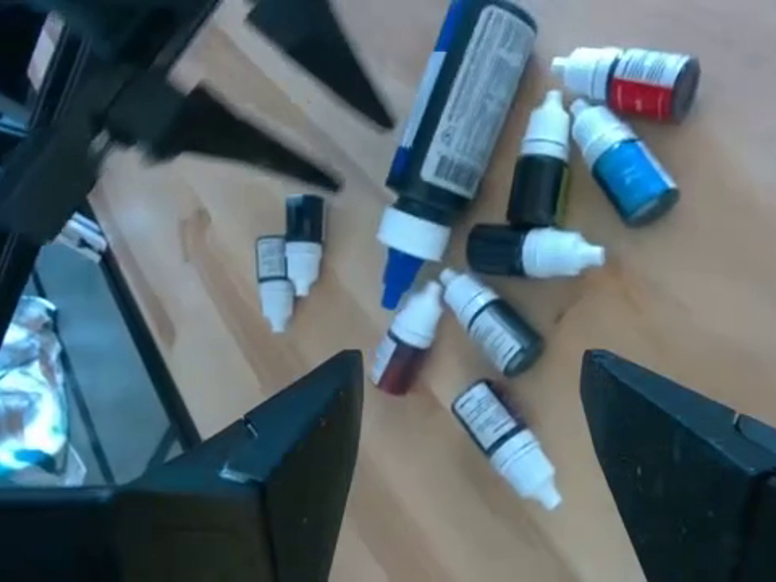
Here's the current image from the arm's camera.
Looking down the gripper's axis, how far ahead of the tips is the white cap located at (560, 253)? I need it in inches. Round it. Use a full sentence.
Along the tool axis, the white cap located at (560, 253) sits beyond the tool tip by 3 in.

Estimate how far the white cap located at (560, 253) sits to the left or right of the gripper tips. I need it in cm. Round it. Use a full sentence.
Relative to the jaws, the side-to-side position of the white cap located at (560, 253) is 3 cm to the right.

